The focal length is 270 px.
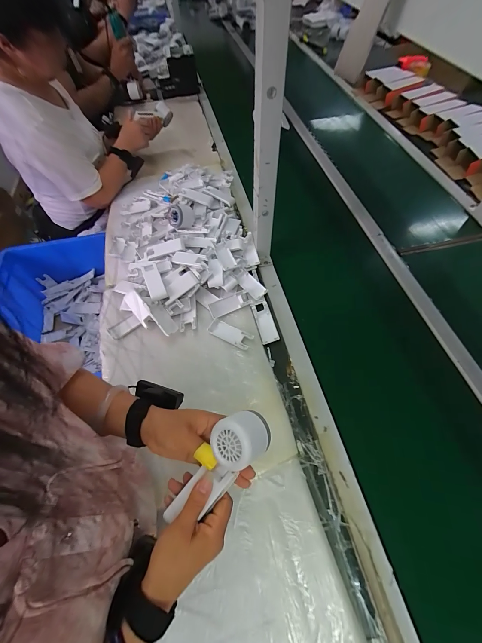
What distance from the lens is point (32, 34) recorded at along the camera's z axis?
0.589 metres

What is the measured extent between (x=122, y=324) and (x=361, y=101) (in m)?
1.434

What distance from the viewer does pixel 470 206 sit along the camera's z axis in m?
0.825

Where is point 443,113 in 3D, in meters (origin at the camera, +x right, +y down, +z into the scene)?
(0.816, -0.839, 1.075)

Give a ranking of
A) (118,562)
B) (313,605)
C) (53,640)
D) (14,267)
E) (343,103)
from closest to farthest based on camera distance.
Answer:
1. (53,640)
2. (118,562)
3. (313,605)
4. (14,267)
5. (343,103)

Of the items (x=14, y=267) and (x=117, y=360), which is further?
(x=14, y=267)

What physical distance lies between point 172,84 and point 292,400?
4.841 feet

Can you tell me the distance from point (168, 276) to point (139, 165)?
52.3 centimetres

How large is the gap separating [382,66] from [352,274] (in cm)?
113.2

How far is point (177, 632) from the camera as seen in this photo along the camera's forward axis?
0.386 m

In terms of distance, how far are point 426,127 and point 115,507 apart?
5.015ft

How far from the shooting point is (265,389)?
552mm

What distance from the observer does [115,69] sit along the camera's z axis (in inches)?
44.55

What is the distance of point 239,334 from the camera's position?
61.0 cm

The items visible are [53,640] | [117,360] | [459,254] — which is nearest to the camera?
[53,640]

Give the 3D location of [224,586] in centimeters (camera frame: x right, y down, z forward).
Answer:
(-2.5, 40.6, 40.8)

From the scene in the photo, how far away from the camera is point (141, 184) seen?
2.911ft

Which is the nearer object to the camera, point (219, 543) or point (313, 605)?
point (219, 543)

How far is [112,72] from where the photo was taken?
113.8 centimetres

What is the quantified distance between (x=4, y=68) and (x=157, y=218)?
0.501m

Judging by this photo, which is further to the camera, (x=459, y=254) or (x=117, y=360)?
(x=459, y=254)

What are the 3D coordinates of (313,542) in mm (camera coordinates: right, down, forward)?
(116, 353, 426)

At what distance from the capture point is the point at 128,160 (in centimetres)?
89.4
